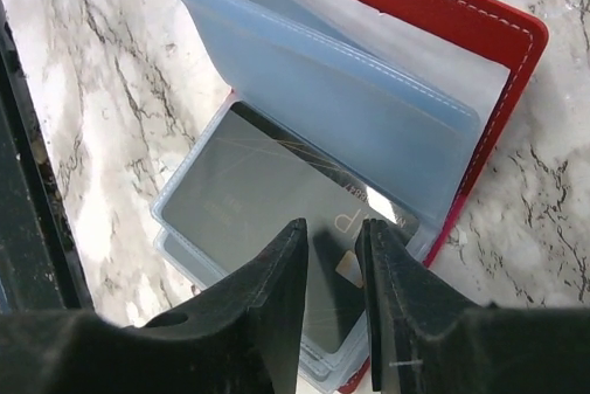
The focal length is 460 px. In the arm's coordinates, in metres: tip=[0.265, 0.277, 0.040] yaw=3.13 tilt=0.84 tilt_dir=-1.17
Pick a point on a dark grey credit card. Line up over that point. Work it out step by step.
Dark grey credit card: pixel (256, 178)
Where the gripper would land: (348, 224)
Offset right in the picture ≈ -0.036 m
Offset up in the picture ≈ 0.015 m
Picture right, in the arm's axes = (cos(yaw), sin(yaw)) = (cos(3.13), sin(3.13)) = (-1.000, 0.012)
Picture up, in the arm's axes = (-sin(yaw), cos(yaw)) = (-0.012, -1.000)
Move = offset right · picture right + offset up · picture up = -0.036 · (-1.000, 0.012) + 0.015 · (-0.012, -1.000) = (0.036, -0.015) m
Goal = tip + move = (0.265, 0.277) + (0.036, -0.015) = (0.301, 0.262) m
Distance to move = √(0.036² + (-0.015)²) = 0.039 m
Lined up to begin with (within 0.02 m)? 0.039 ≥ 0.02, so no
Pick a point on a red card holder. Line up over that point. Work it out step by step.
Red card holder: pixel (487, 27)
Where the gripper would land: (348, 224)
Offset right in the picture ≈ 0.049 m
Offset up in the picture ≈ 0.058 m
Picture right, in the arm's axes = (cos(yaw), sin(yaw)) = (cos(3.13), sin(3.13)) = (-1.000, 0.012)
Picture up, in the arm's axes = (-sin(yaw), cos(yaw)) = (-0.012, -1.000)
Move = offset right · picture right + offset up · picture up = 0.049 · (-1.000, 0.012) + 0.058 · (-0.012, -1.000) = (-0.050, -0.057) m
Goal = tip + move = (0.265, 0.277) + (-0.050, -0.057) = (0.215, 0.220) m
Distance to move = √((-0.050)² + (-0.057)²) = 0.076 m
Lined up to begin with (within 0.02 m)? 0.076 ≥ 0.02, so no
